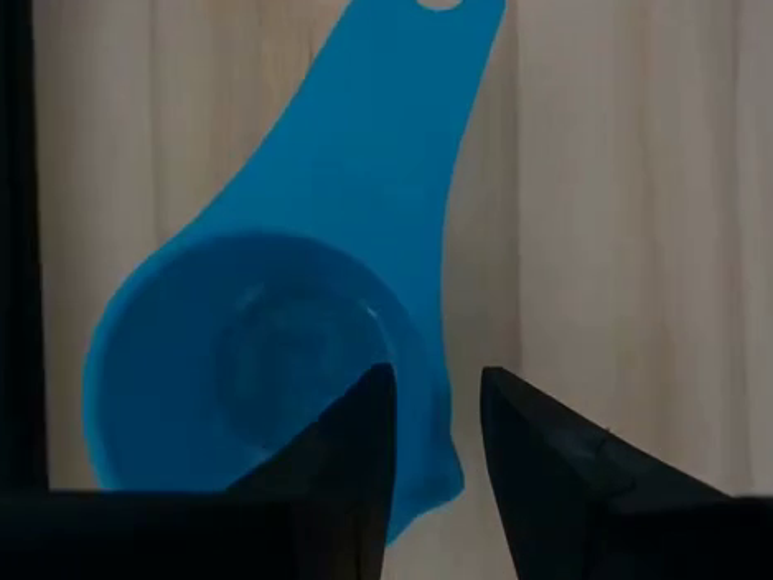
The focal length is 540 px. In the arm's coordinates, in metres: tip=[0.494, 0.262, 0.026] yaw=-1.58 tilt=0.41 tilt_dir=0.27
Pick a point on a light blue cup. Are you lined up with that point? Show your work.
Light blue cup: at (257, 388)
Going straight down, the gripper lands at: (453, 382)
Error right in the image ≈ -0.047 m
Error up in the image ≈ 0.000 m
Image right, in the arm's axes = (cos(yaw), sin(yaw)) = (cos(-1.58), sin(-1.58)) = (-0.009, -1.000)
Image up, in the arm's axes = (-sin(yaw), cos(yaw)) = (1.000, -0.009)
Move = error right × image right + error up × image up = -0.047 × (-0.009, -1.000) + 0.000 × (1.000, -0.009) = (0.000, 0.047) m
Goal = tip + move = (0.494, 0.262) + (0.000, 0.047) = (0.494, 0.309) m
Length of the move = √(0.000² + 0.047²) = 0.047 m
Lined up (within 0.02 m)? 0.047 ≥ 0.02, so no
